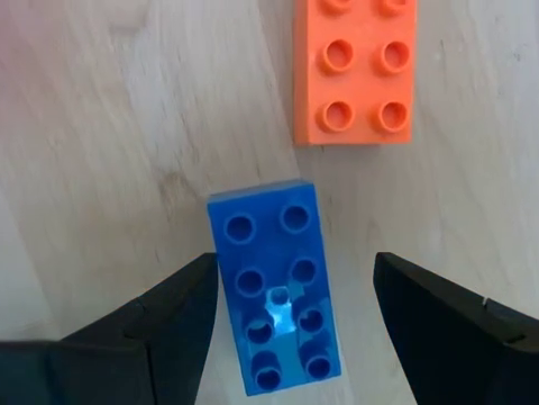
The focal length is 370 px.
Reading the image from its top edge downward, does the orange block at (352, 69) come before the blue block at (271, 286)?
Answer: yes
Sweeping your gaze from the left side of the picture, which of the orange block at (352, 69) or the blue block at (271, 286) would you notice earlier?
Answer: the blue block
